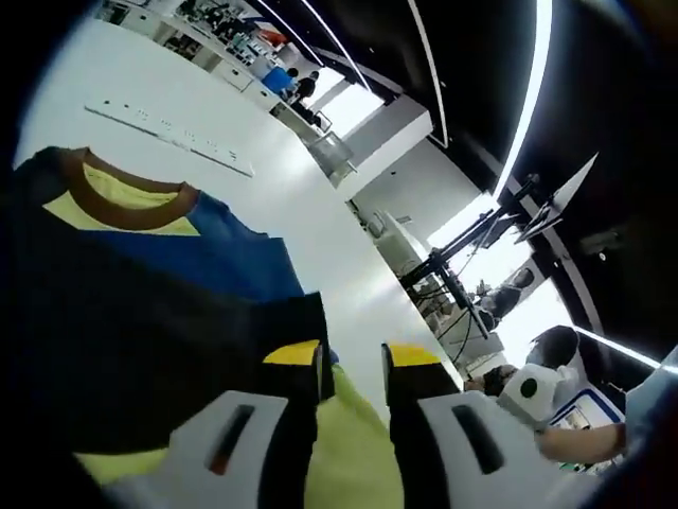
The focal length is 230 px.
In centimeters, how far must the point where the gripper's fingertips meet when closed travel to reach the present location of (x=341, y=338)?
11.8

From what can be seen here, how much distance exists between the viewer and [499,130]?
2.463 meters

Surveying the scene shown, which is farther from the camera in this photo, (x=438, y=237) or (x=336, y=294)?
(x=438, y=237)

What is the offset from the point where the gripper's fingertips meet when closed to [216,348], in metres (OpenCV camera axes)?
(-0.078, 0.010, -0.017)

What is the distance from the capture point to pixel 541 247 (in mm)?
3469

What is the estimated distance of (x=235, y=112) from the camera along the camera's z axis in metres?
0.429

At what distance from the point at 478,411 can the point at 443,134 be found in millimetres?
5083

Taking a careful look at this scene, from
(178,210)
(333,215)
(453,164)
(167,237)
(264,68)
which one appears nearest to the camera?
(167,237)

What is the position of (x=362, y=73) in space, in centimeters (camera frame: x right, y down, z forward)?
(33.2, -447.7, 441.8)

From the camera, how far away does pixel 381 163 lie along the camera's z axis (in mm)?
4321

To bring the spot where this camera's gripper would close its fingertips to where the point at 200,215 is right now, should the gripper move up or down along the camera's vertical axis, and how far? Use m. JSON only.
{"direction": "up", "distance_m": 0.080}

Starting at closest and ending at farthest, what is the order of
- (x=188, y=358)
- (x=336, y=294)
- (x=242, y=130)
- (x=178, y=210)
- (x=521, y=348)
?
1. (x=188, y=358)
2. (x=178, y=210)
3. (x=336, y=294)
4. (x=242, y=130)
5. (x=521, y=348)

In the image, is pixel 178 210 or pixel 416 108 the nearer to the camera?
pixel 178 210

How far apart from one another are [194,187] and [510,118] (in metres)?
3.435

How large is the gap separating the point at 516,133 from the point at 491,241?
1.715m

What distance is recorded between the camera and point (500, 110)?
2.100m

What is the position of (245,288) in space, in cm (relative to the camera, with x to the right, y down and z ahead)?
(-8.2, 3.1, 16.0)

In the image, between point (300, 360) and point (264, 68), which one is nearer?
point (300, 360)

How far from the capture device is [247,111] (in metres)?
0.517

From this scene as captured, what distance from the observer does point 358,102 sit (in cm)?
484.5

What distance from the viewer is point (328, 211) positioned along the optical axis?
20.30 inches

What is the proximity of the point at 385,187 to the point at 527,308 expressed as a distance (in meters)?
4.189

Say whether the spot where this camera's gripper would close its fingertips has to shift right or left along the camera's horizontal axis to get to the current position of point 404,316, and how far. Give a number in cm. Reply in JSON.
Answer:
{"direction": "right", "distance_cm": 12.1}

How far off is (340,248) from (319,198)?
16.8cm

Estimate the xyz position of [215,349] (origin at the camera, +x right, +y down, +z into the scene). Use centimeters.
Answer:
(-8.1, 6.0, 10.7)

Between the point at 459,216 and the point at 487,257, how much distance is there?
1.060 metres

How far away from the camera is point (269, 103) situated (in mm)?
1768
